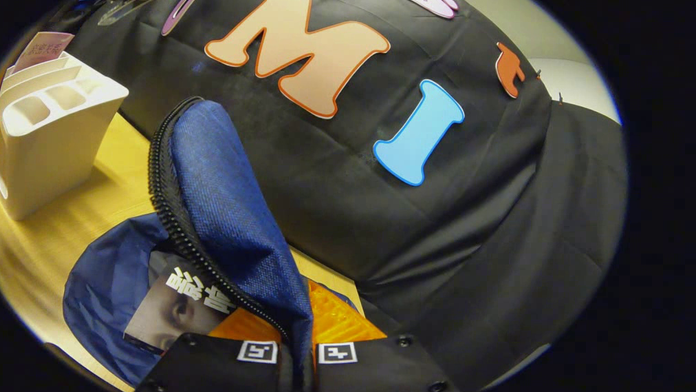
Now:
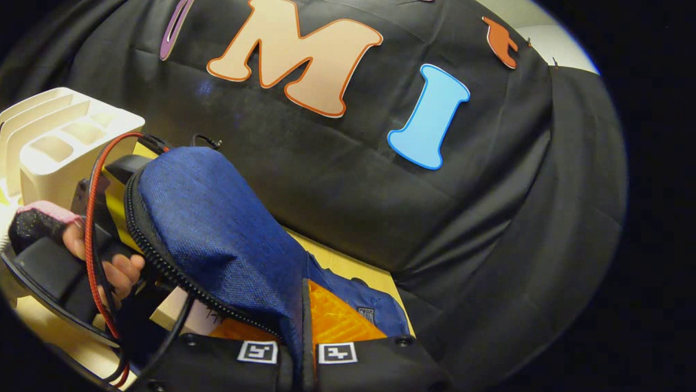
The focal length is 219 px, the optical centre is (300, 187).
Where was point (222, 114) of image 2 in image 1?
[209, 98]
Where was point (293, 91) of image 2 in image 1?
[287, 85]
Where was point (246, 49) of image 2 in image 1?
[249, 35]
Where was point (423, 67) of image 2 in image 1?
[424, 82]
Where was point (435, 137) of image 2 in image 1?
[421, 153]
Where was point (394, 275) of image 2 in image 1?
[358, 285]
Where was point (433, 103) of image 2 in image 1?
[426, 119]
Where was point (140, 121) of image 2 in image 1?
[124, 92]
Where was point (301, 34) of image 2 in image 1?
[308, 29]
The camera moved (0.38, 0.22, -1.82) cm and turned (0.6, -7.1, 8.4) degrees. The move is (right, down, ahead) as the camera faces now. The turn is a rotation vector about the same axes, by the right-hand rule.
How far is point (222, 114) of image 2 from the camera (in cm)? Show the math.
Match in image 1: (209, 98)
Lens distortion: too large to triangulate
Depth ≈ 50.7 cm
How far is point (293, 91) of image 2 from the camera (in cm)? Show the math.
Match in image 1: (287, 85)
Lens distortion: too large to triangulate
Depth ≈ 47.0 cm
